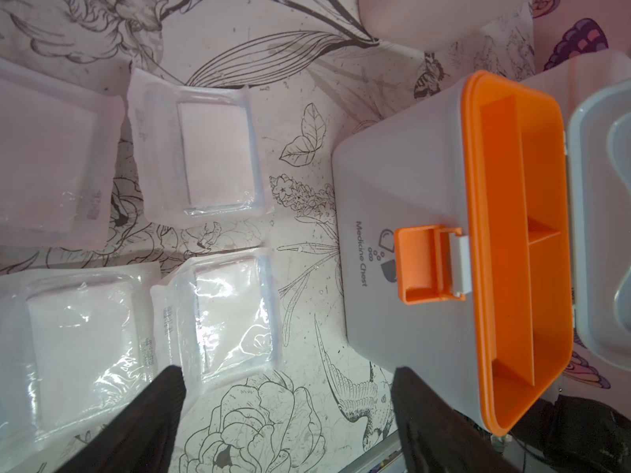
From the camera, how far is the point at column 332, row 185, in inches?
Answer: 10.8 in
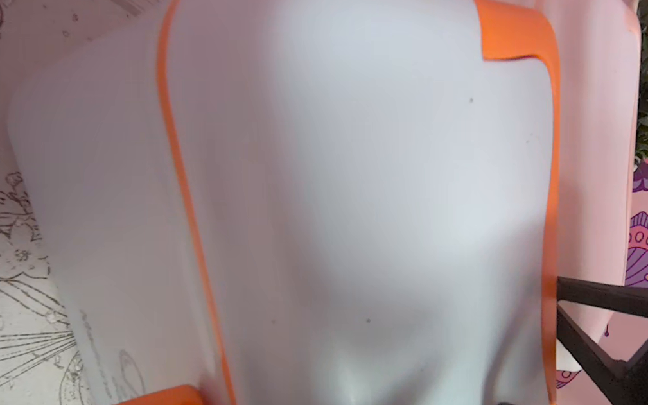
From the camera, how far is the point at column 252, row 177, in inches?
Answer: 3.1 in
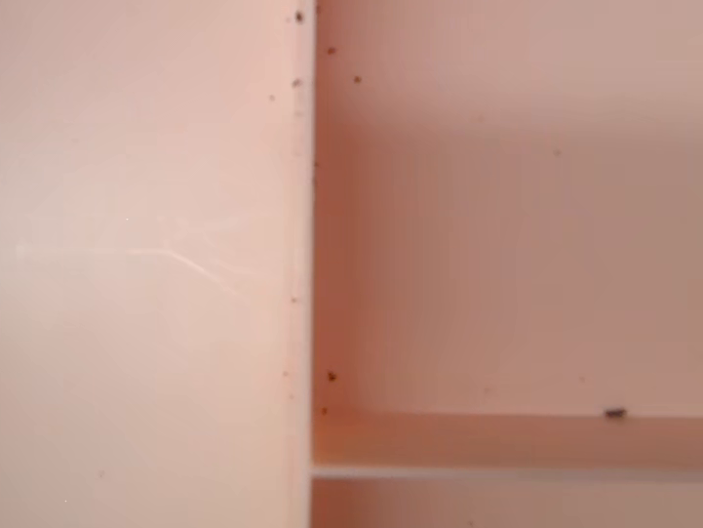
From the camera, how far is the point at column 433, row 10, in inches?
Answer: 4.3 in
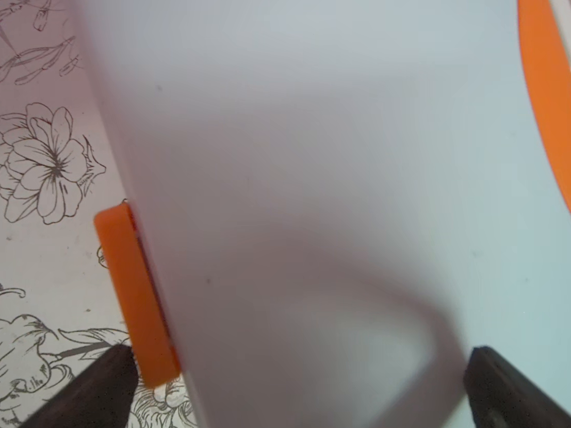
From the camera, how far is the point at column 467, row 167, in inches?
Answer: 3.8 in
